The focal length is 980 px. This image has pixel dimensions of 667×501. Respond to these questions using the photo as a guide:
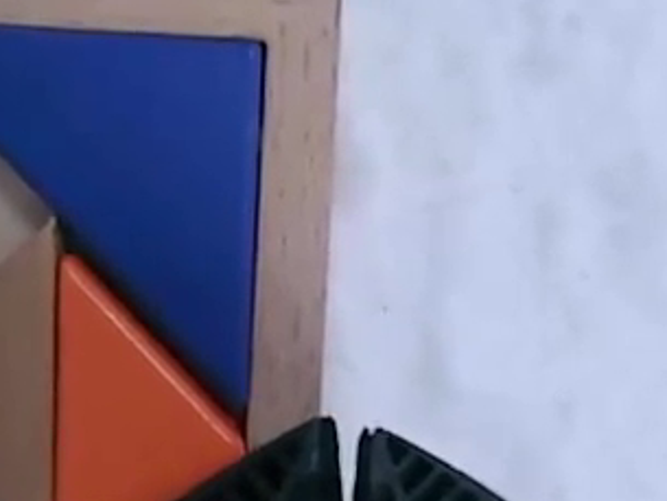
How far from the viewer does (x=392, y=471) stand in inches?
4.63

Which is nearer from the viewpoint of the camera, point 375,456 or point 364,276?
point 375,456

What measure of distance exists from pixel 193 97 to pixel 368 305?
1.46 inches

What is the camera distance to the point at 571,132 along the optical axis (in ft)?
0.46

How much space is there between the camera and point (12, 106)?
0.436ft

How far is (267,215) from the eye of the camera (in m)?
0.13

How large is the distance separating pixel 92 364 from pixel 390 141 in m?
0.05

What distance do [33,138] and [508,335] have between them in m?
0.07

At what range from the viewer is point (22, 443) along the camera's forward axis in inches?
5.26

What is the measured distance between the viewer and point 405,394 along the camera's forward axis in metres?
0.14

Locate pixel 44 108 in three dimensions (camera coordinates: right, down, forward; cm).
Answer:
(-3.7, -1.8, 13.3)

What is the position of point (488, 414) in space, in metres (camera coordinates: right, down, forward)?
(0.023, 0.024, 0.141)

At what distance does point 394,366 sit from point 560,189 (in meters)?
0.04

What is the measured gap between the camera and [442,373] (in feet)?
0.46

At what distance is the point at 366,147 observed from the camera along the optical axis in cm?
14.0

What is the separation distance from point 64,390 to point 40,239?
0.02 m

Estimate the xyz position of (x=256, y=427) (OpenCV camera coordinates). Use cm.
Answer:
(-1.0, 2.4, 13.3)

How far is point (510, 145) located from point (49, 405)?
0.237 ft

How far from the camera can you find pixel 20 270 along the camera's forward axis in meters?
0.13
